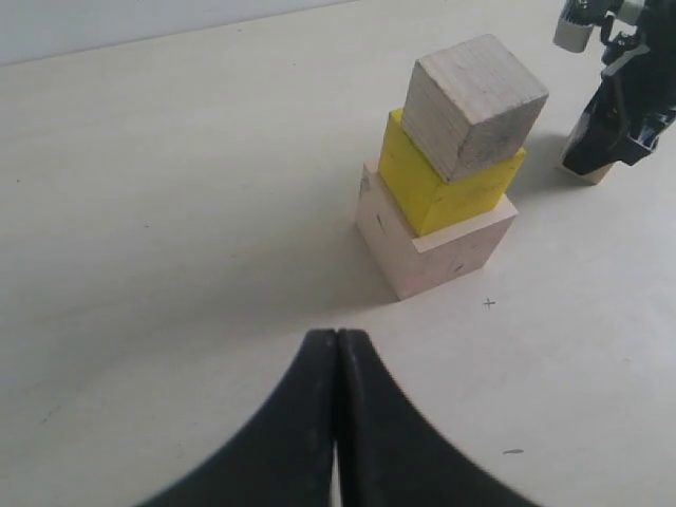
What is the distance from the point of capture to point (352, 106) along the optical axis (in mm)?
509

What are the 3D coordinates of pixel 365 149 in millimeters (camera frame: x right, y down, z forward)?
(28, -75, 480)

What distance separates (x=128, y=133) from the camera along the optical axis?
47.6cm

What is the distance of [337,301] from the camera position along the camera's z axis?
39.8 centimetres

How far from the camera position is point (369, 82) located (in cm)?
52.7

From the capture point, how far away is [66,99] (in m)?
0.494

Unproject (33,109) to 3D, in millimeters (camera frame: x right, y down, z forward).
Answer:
(-279, -112, 485)

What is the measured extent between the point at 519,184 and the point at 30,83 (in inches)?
18.44

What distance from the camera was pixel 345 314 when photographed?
392mm

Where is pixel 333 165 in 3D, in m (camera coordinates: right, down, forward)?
(-0.002, -0.059, 0.469)

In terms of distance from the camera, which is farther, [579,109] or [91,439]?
[579,109]

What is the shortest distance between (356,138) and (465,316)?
0.193 meters

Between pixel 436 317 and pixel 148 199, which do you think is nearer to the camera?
pixel 436 317

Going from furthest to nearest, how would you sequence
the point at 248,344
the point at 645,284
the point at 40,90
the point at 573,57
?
the point at 573,57
the point at 40,90
the point at 645,284
the point at 248,344

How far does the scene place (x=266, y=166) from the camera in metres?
0.464

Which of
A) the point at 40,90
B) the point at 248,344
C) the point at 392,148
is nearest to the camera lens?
the point at 392,148

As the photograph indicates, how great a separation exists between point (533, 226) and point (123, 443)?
1.156 feet

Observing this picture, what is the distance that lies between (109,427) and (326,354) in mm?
301

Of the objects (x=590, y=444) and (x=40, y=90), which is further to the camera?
(x=40, y=90)

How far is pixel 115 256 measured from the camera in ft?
1.341

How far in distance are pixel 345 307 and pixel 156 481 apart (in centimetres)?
16.8

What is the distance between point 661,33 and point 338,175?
253mm

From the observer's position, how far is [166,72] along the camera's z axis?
520mm
